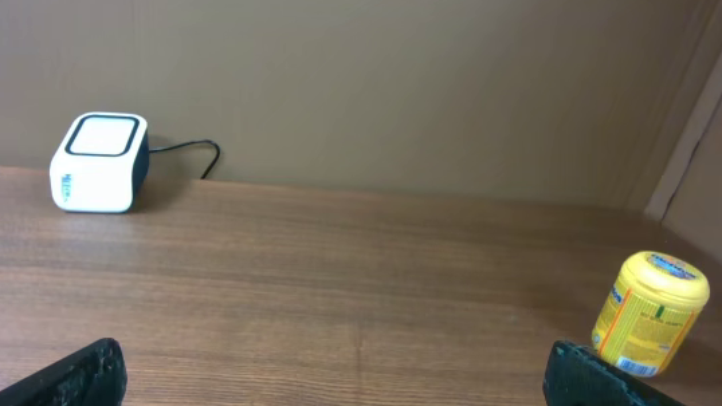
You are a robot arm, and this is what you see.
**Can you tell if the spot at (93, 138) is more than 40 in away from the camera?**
no

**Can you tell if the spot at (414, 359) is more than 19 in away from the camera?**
no

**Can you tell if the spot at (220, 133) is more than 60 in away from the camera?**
no

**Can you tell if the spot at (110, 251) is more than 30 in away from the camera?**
no

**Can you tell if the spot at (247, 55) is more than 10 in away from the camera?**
yes

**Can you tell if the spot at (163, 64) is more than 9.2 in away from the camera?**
yes

